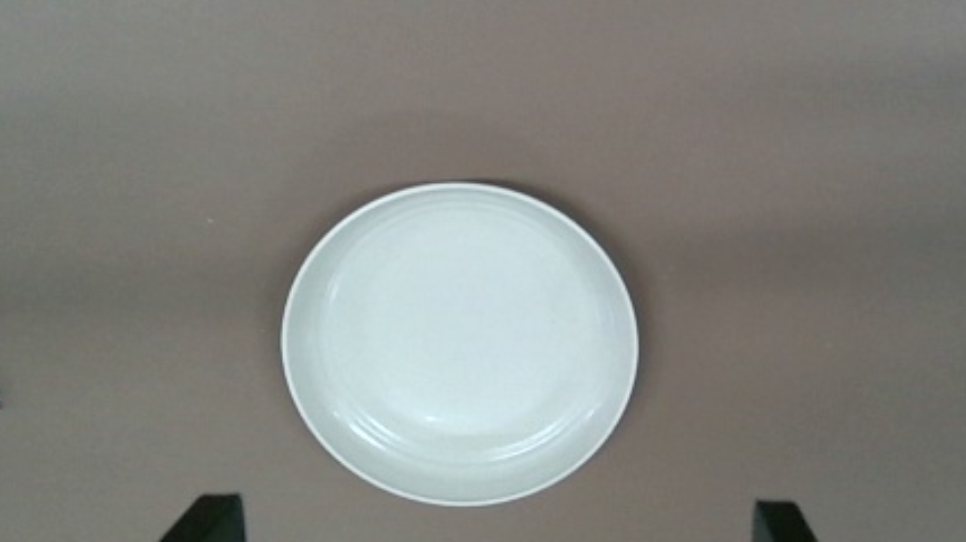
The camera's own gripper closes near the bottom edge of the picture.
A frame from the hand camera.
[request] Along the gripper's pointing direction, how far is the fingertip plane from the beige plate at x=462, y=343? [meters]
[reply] 0.336
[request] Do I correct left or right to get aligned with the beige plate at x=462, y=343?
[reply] left
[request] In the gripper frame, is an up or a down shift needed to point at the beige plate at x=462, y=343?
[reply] down
